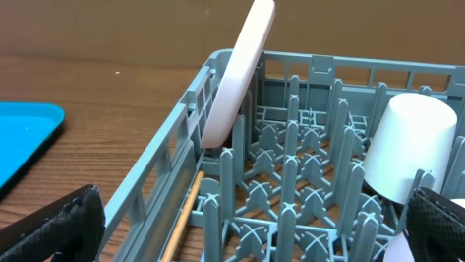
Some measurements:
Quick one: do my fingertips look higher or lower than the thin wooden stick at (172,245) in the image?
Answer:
Higher
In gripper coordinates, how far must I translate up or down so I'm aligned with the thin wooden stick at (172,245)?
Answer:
Down 0.155 meters
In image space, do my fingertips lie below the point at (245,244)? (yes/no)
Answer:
No
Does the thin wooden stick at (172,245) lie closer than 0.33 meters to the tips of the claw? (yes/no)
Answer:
Yes
